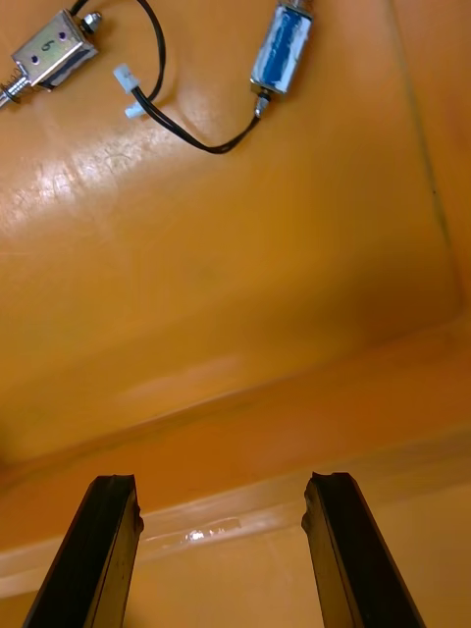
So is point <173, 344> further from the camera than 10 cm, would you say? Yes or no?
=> yes
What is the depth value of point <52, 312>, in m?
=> 0.212 m
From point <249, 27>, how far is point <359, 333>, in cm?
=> 15.0 cm
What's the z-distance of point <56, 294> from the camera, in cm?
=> 20.8 cm
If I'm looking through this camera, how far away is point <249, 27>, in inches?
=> 6.2 in
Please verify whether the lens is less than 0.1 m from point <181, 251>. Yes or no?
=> no
